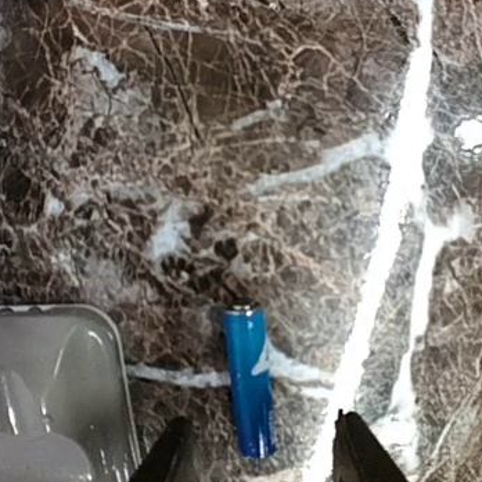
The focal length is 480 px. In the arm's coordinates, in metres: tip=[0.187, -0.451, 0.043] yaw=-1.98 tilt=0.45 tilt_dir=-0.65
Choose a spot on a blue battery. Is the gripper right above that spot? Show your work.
Blue battery: at (244, 319)
Where the gripper would land: (257, 400)
Offset right in the image ≈ -0.003 m
Offset up in the image ≈ 0.023 m
Image right, in the arm's axes = (cos(yaw), sin(yaw)) = (cos(-1.98), sin(-1.98)) = (-0.398, -0.917)
Image up, in the arm's axes = (-sin(yaw), cos(yaw)) = (0.917, -0.398)
Move = offset right × image right + offset up × image up = -0.003 × (-0.398, -0.917) + 0.023 × (0.917, -0.398) = (0.022, -0.006) m
Target = tip + move = (0.187, -0.451) + (0.022, -0.006) = (0.209, -0.457) m
Distance to move = √(0.022² + (-0.006)²) = 0.023 m
Lined up (within 0.02 m)? 0.023 ≥ 0.02, so no
